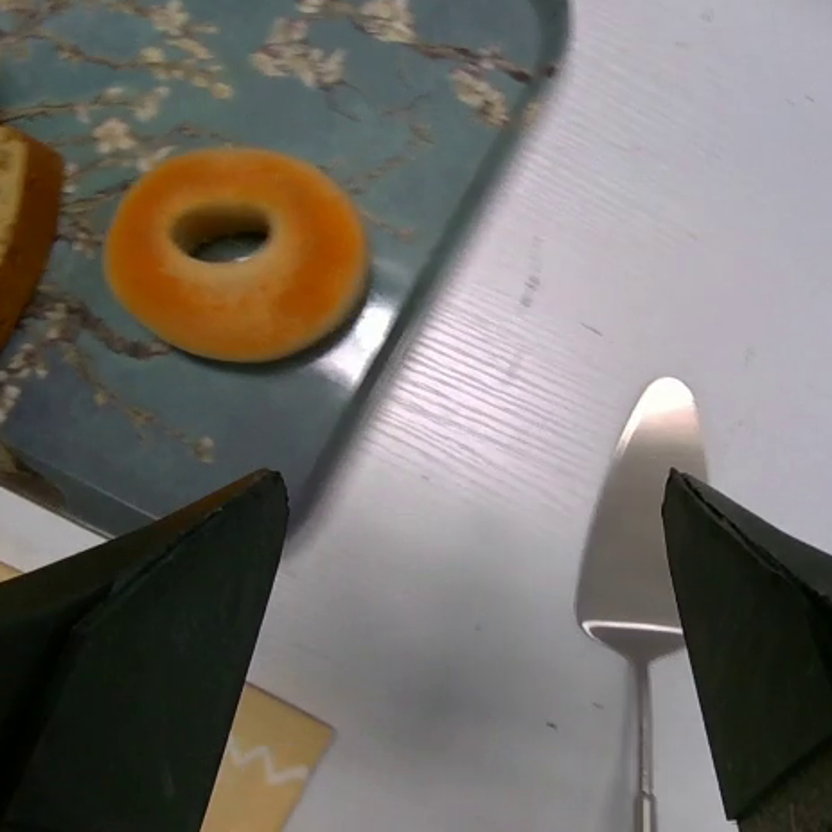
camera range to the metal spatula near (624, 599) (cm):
30.7
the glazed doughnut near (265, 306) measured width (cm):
9.5
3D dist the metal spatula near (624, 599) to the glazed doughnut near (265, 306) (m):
0.192
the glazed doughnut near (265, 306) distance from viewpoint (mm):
259
